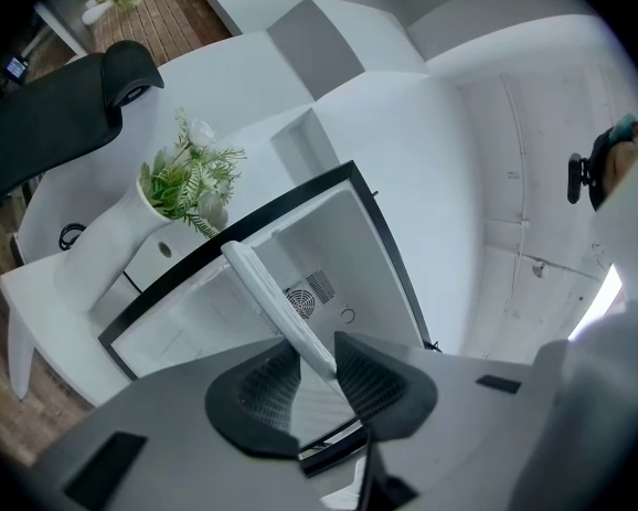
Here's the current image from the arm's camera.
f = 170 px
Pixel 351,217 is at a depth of 23 cm.
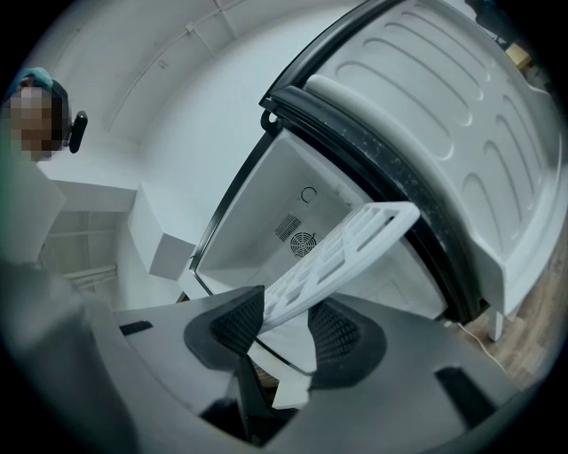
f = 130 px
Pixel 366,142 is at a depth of 9 cm.
